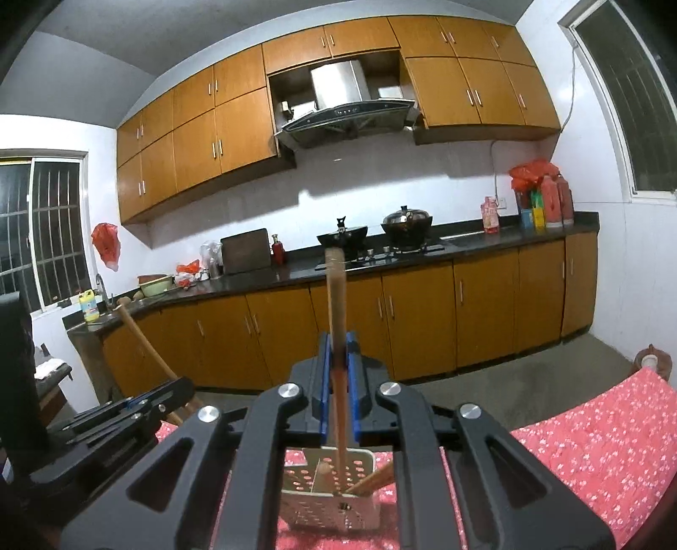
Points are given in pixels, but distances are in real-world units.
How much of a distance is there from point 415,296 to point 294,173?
1237 mm

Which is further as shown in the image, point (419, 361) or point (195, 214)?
point (195, 214)

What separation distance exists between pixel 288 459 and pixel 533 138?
7.880ft

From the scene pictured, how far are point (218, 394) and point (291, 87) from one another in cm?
232.2

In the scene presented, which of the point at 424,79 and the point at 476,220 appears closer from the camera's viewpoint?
the point at 424,79

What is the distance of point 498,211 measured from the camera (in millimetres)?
1650

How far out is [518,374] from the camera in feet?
3.86

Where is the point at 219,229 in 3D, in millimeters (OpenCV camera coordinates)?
(-970, -387, 1968)

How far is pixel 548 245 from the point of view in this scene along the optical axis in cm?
113.4

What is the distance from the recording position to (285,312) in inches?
55.23

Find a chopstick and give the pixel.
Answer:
(144, 343)

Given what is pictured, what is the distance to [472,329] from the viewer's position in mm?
1300

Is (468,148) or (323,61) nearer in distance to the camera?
(323,61)

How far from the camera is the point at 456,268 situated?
124.2 cm

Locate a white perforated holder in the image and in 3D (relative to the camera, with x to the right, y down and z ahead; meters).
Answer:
[330, 499], at (-0.006, 0.209, 0.176)

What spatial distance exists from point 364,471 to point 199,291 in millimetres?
1636

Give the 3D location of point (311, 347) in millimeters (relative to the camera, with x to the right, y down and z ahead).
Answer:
(-147, 407, 1432)

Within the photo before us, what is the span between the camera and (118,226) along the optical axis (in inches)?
66.35

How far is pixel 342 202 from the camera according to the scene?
180.3cm
